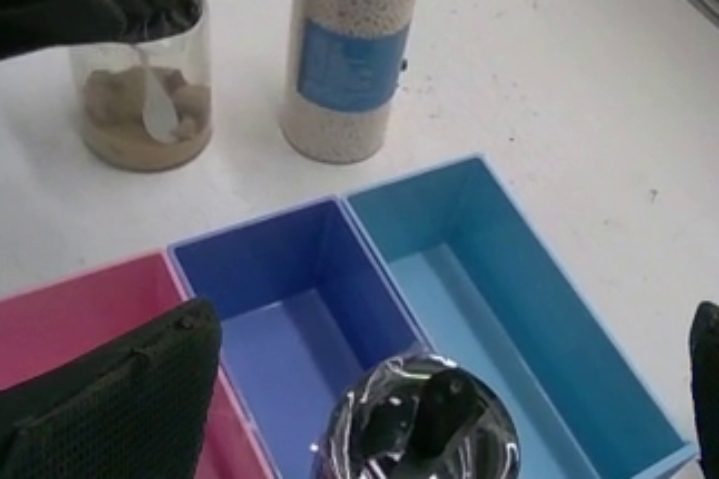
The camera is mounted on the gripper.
1. How far must I push the gripper forward so the fingertips line up with the rack seen at (x=535, y=324) in m?
0.146m
2. How far to the side of the end effector does the rack seen at (x=535, y=324) lie in m?
Right 0.028m
